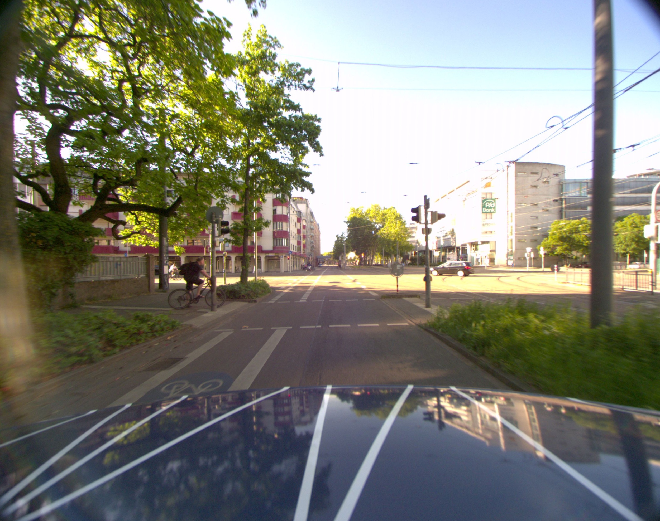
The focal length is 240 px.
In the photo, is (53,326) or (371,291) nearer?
(53,326)

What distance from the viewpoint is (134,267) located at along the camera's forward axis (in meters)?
10.6

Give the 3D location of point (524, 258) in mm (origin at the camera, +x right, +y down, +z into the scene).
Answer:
(46198, -380, 57056)

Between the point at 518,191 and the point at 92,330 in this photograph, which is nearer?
the point at 92,330

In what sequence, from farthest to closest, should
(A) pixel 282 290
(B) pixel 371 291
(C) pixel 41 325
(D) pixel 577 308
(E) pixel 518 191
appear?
(E) pixel 518 191 → (A) pixel 282 290 → (B) pixel 371 291 → (D) pixel 577 308 → (C) pixel 41 325

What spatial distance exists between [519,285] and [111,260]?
22.0m

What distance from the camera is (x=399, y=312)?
773 centimetres

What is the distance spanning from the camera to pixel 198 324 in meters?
6.84

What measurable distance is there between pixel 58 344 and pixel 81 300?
669 centimetres

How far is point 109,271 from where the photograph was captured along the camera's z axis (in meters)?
9.39

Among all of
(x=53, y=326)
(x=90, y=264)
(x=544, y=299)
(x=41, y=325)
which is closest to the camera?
(x=41, y=325)

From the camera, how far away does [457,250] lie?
7738cm

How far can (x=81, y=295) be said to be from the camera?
8285 millimetres

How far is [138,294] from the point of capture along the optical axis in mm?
10690

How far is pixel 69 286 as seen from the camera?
7614 millimetres

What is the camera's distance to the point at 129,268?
1035 cm

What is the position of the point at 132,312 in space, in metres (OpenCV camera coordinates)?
(-6.47, 1.73, 7.83)

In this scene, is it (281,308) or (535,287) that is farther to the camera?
(535,287)

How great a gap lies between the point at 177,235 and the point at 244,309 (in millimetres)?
8566

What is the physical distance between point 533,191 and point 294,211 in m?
56.7

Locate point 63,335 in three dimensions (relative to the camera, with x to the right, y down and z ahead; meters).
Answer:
(-4.22, 1.20, 3.78)

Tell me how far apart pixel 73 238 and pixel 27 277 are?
149 cm

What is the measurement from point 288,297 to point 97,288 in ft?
23.9
